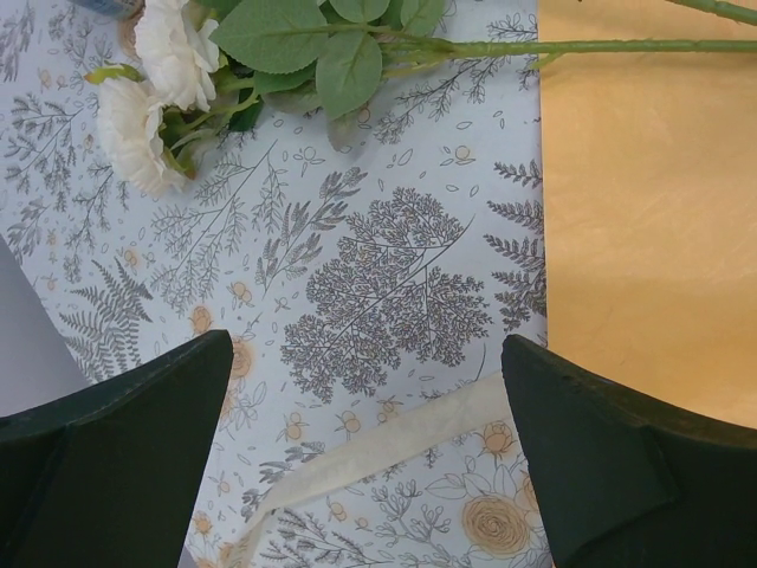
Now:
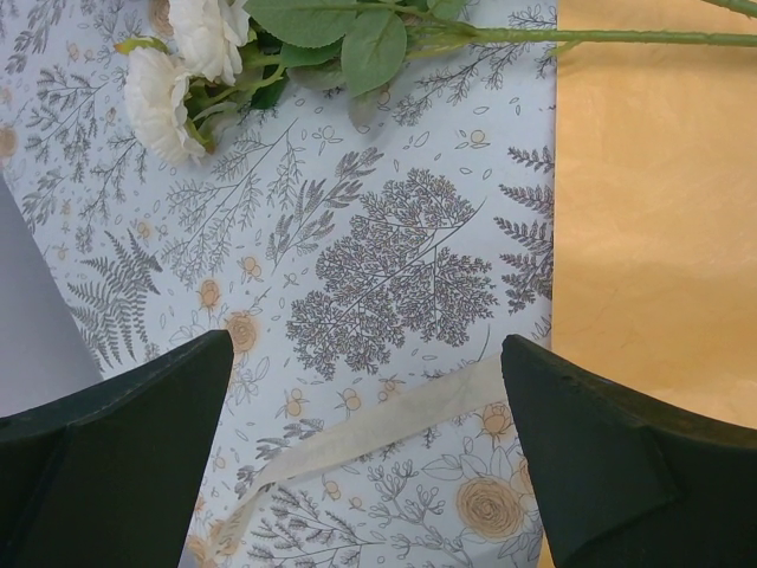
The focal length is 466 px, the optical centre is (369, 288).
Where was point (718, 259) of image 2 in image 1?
[715, 272]
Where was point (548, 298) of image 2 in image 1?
[543, 315]
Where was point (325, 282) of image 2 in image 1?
[317, 305]
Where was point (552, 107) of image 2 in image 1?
[538, 119]
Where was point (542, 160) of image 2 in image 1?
[530, 174]
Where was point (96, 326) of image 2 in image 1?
[91, 355]
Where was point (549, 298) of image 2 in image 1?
[544, 315]
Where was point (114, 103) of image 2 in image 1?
[90, 130]
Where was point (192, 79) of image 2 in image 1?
[165, 108]
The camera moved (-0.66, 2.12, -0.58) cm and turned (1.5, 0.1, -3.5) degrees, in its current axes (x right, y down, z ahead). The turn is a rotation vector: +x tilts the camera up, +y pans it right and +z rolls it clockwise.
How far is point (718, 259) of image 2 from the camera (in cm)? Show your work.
In image 1: (715, 272)
Lens distortion: small
With the camera's turn undone = (715, 272) rotated by (-1.5, -0.1, 3.5) degrees = (714, 305)
Parallax in y = 305 - 259 = 46 px
Pixels from centre = 305 - 288 = 17 px
Depth = (focal length * move down - pixels from centre * move ahead) / parallax = (466 * 2.12 - 17 * (-0.58)) / 46 = (987.92 - (-9.86)) / 46 = 997.78 / 46 = 21.7 cm
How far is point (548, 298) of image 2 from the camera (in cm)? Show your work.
In image 1: (543, 315)
Lens distortion: small
With the camera's turn undone = (543, 315) rotated by (-1.5, -0.1, 3.5) degrees = (540, 338)
Parallax in y = 338 - 298 = 40 px
Pixels from centre = 338 - 288 = 50 px
Depth = (focal length * move down - pixels from centre * move ahead) / parallax = (466 * 2.12 - 50 * (-0.58)) / 40 = (987.92 - (-29)) / 40 = 1016.92 / 40 = 25.4 cm
